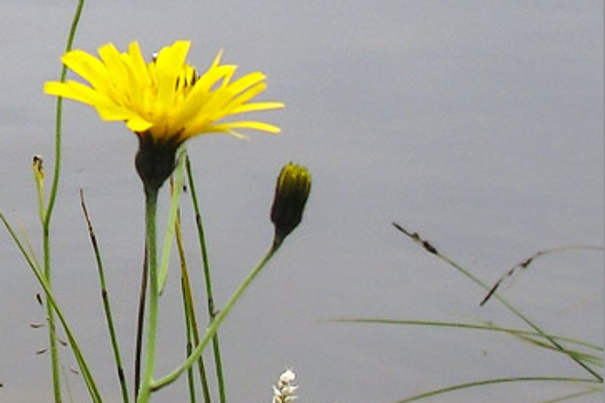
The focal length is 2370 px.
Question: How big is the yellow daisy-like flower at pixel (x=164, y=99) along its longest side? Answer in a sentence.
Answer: It's 1.5 inches long.

